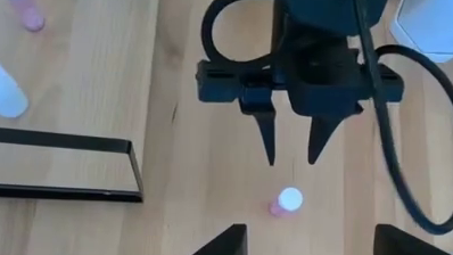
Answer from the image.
If you stood where the camera is, facing the same way, which way, left or right, would you turn your head to look straight at the small pink medicine bottle at pixel 32,15? Left.
If I pad the canvas so the small pink medicine bottle at pixel 32,15 ends up centred, which side needs no padding, right or left? Right.
